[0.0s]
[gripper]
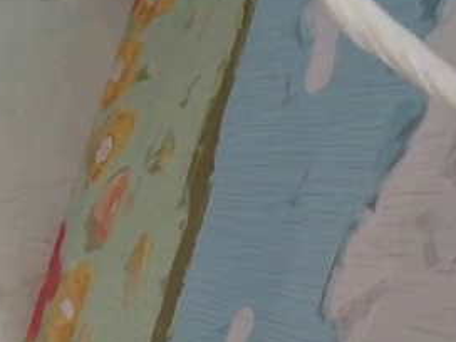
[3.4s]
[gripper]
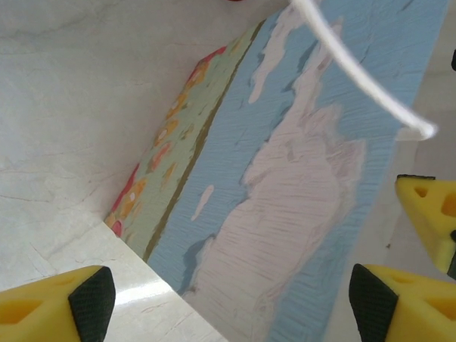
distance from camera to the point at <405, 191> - 5.0 in.
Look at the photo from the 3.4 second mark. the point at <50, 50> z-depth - 10.4 in.
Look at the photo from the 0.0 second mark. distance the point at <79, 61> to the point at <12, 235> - 3.3 in.
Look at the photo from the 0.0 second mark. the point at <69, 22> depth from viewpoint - 12.1 in.
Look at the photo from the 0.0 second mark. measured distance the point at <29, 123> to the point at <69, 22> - 2.0 in.
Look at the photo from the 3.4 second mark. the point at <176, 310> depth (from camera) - 13.2 in.
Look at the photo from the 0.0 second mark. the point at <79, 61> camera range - 12.2 in.
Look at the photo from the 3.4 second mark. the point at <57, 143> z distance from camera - 10.6 in.
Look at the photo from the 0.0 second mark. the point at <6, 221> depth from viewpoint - 11.4 in.
